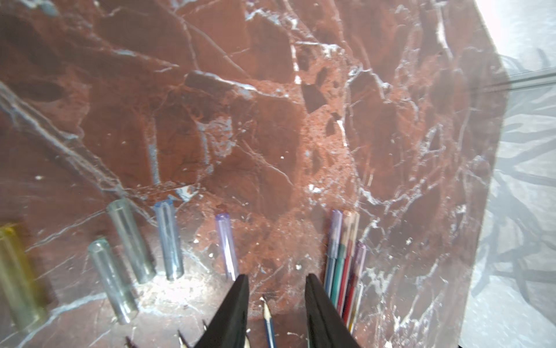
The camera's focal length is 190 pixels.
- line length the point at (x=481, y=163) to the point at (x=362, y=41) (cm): 48.4
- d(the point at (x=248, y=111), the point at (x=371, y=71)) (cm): 15.4
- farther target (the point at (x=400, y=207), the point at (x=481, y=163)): point at (x=481, y=163)
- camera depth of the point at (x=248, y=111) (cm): 14.4
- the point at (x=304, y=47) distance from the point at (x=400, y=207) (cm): 24.0
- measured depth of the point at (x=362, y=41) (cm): 20.0
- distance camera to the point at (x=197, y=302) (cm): 14.0
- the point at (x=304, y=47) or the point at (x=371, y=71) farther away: point at (x=371, y=71)
